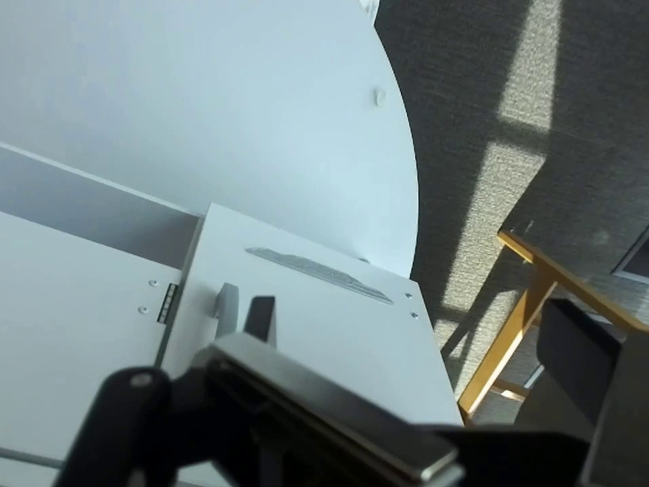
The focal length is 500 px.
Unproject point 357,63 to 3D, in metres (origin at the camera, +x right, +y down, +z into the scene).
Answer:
(0.032, -0.179, 0.494)

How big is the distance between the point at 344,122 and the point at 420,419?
30.3 cm

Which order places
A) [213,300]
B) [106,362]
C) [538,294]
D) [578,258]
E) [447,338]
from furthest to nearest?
[447,338], [578,258], [538,294], [213,300], [106,362]

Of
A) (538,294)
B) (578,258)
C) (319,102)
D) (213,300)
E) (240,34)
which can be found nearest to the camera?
(213,300)

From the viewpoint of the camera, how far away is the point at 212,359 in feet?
0.37

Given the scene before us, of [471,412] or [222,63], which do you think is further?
[471,412]

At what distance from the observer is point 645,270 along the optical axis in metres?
1.57

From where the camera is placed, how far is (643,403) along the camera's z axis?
9.4cm

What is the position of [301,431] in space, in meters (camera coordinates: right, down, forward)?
(-0.004, 0.032, 0.085)

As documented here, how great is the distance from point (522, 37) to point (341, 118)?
86.1 cm

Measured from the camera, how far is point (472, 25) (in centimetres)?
115.1

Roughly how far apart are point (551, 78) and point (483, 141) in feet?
0.69

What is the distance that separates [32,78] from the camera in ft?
1.60

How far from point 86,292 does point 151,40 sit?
0.26 metres

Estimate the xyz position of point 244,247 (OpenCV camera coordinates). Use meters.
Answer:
(-0.076, 0.004, 0.467)

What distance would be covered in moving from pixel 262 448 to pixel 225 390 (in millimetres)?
14

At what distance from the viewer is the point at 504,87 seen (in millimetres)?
1232

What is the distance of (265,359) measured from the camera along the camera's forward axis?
4.25 inches

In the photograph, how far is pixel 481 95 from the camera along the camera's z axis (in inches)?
48.77

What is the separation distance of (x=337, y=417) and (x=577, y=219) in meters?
1.55

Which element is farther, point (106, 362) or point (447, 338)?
point (447, 338)

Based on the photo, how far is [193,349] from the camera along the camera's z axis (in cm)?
34.4
